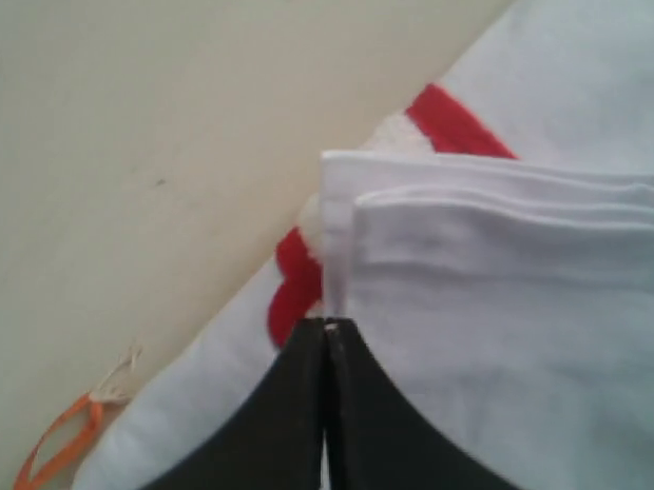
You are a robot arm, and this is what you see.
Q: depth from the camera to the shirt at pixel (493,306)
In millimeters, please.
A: 157 mm
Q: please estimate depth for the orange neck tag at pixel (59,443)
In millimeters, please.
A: 219 mm
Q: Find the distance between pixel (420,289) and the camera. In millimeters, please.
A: 157 mm
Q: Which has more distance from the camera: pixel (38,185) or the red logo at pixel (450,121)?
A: pixel (38,185)
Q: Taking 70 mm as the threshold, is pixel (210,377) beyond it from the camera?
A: yep
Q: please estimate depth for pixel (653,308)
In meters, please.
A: 0.149 m
